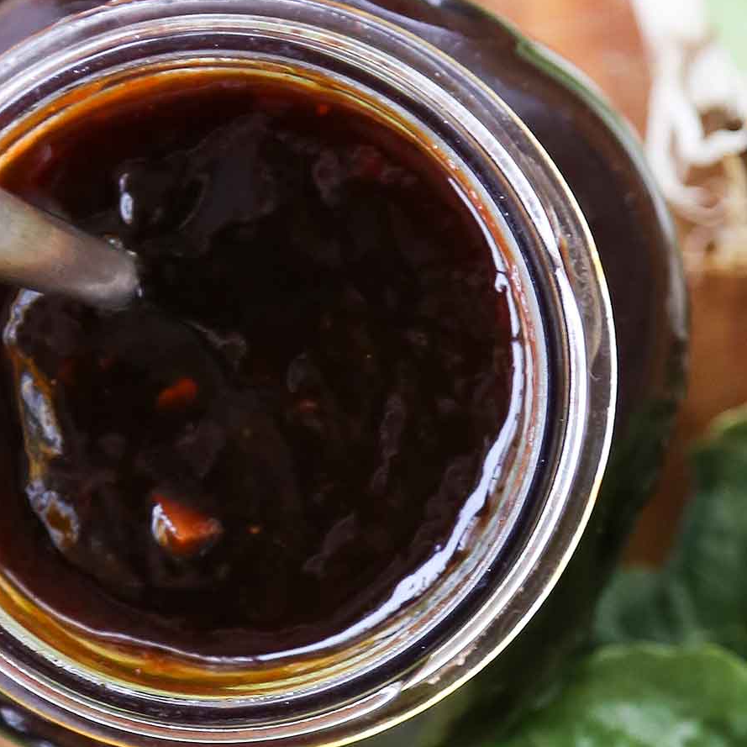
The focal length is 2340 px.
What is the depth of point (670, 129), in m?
0.27
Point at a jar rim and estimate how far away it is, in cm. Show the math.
Position in the image: (107, 63)
Edges: (140, 742), (332, 3)
Size in the image = √((332 − 140)² + (742 − 3)²) = 764 px
True size ≈ 6.9 cm
Distance = focal length × true size / size in the image = 2340 × 6.9 / 764 = 21.1 cm
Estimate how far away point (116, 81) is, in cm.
21.6
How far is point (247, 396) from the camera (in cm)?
21.5
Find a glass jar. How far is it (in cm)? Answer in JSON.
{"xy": [564, 310], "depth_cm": 21.1}
